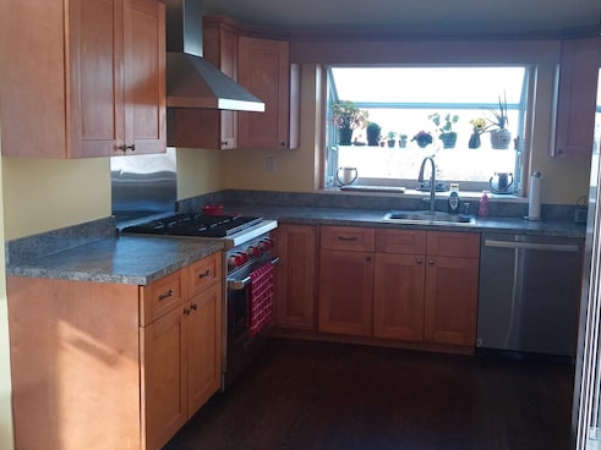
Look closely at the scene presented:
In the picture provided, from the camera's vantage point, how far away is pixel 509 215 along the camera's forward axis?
4384mm

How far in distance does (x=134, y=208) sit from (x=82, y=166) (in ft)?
1.90

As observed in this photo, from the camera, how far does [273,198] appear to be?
16.1ft

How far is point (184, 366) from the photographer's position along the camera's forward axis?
287 cm

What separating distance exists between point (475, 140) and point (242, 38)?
6.14ft

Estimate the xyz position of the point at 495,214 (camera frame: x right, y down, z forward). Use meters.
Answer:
(1.43, -0.08, 4.42)

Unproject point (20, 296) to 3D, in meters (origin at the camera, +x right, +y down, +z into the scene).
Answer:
(-1.15, 0.29, 2.57)

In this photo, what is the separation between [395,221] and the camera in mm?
4024

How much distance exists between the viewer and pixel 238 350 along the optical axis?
3.52 m

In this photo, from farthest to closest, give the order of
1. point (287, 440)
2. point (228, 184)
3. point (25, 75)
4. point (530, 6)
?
point (228, 184) → point (530, 6) → point (287, 440) → point (25, 75)

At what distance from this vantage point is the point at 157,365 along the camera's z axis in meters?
2.61

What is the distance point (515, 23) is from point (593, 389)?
9.55 feet

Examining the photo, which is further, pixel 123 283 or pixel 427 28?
pixel 427 28

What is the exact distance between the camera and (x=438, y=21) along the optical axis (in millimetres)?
4233

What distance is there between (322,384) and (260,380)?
0.37 m

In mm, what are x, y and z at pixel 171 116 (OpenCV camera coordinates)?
(-816, -690, 3908)

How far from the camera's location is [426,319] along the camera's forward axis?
404 centimetres

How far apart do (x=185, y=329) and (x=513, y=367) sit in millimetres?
2165

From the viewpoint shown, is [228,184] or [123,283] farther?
[228,184]

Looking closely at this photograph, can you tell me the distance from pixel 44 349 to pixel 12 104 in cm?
100

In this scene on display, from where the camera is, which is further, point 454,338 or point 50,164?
point 454,338

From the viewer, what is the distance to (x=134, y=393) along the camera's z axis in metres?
2.52

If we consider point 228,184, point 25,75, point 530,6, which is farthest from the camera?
point 228,184
